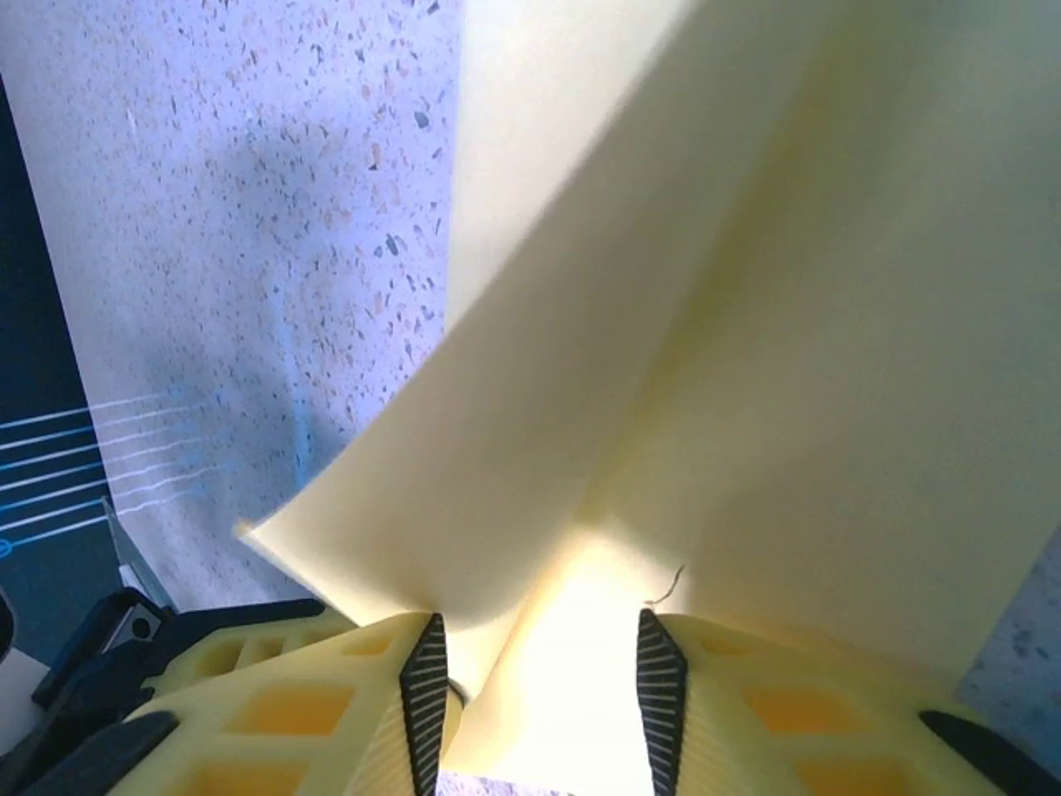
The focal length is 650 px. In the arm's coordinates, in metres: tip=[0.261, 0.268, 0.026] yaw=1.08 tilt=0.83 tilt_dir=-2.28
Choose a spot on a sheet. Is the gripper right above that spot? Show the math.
Sheet: at (746, 332)
Spot straight below the gripper: (627, 594)
Gap right in the picture: about 0.018 m
Gap up in the picture: about 0.046 m
Picture right, in the arm's axes = (cos(yaw), sin(yaw)) = (cos(1.08), sin(1.08)) = (0.471, 0.882)
Picture up, in the arm's axes = (-sin(yaw), cos(yaw)) = (-0.882, 0.471)
Move = gap right * picture right + gap up * picture up = 0.018 * (0.471, 0.882) + 0.046 * (-0.882, 0.471) = (-0.032, 0.038) m
Goal = tip + move = (0.261, 0.268) + (-0.032, 0.038) = (0.229, 0.306) m
Length of the move = sqrt((-0.032)^2 + 0.038^2) = 0.050 m
Lined up (within 0.02 m)? 0.050 >= 0.02, so no
